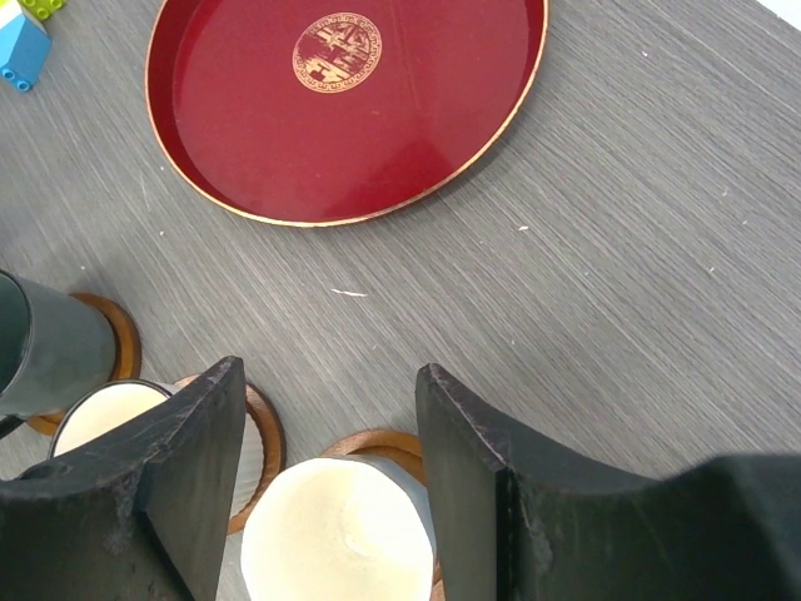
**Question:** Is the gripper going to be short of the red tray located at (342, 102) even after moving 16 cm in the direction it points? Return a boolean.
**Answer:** True

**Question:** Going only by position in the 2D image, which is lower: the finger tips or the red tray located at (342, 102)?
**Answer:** The finger tips.

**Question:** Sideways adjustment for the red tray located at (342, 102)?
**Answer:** 0.6 cm to the right.

